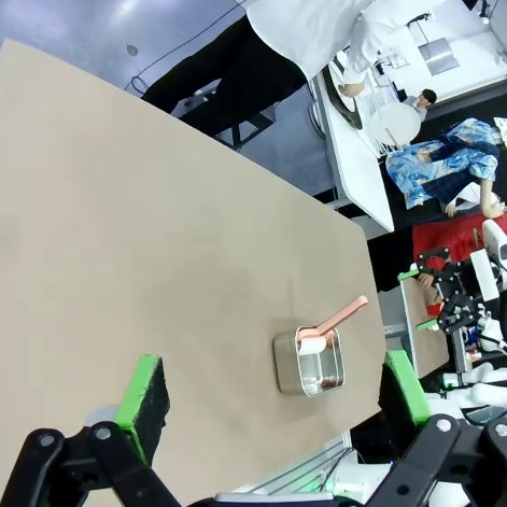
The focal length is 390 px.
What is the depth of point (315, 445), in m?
0.713
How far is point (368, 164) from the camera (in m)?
1.701
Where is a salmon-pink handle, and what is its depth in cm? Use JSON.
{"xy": [361, 301], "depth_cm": 67.2}
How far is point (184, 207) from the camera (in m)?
0.582
